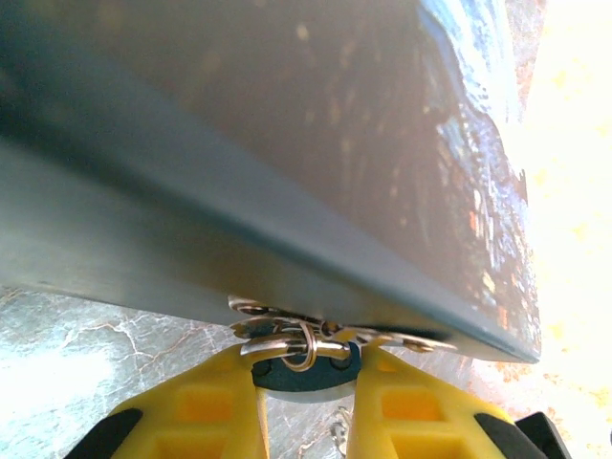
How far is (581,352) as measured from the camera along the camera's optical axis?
0.510 meters

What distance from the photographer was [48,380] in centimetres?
11.1

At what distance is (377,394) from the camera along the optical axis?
69 mm

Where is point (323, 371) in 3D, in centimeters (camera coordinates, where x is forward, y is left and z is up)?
(8.2, -0.5, -3.1)

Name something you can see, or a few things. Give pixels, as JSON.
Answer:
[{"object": "key", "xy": [339, 435]}, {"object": "wire ring", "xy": [302, 346]}]

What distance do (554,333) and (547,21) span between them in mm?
458

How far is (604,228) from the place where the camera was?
1.648ft

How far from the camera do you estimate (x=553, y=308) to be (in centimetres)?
53.4

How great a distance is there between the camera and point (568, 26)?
0.539m

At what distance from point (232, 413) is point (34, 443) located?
0.289 feet

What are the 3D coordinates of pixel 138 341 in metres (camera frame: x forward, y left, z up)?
(0.131, 0.057, -0.039)

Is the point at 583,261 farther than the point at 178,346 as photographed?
Yes

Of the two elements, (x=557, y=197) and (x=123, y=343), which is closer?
(x=123, y=343)

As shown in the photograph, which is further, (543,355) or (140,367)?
(543,355)

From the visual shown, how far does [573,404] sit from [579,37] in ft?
1.684

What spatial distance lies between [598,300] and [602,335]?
4.5 cm

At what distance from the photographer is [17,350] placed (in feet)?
0.339

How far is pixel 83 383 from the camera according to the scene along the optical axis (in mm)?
119
